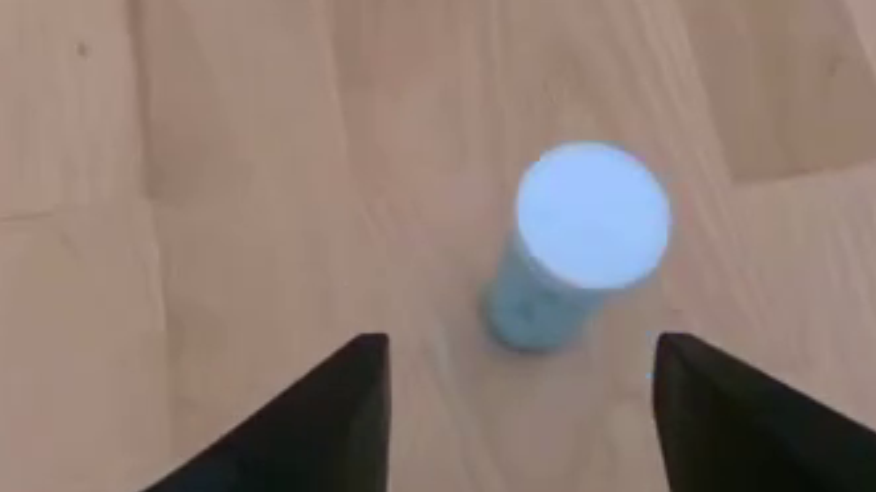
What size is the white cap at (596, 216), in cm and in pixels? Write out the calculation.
Physical size ≈ 2.6 cm
Edges: (517, 216), (670, 216)
Size in the image = 670 - 517 = 153 px
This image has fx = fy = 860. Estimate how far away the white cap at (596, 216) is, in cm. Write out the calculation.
Depth = focal length · physical size / size in the image = 860 · 2.6 / 153 = 14.6 cm
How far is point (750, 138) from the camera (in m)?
0.22
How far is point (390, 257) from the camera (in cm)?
20.1
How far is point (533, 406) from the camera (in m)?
0.19
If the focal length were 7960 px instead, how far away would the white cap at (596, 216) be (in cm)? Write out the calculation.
Depth = focal length · physical size / size in the image = 7960 · 2.6 / 153 = 135.3 cm
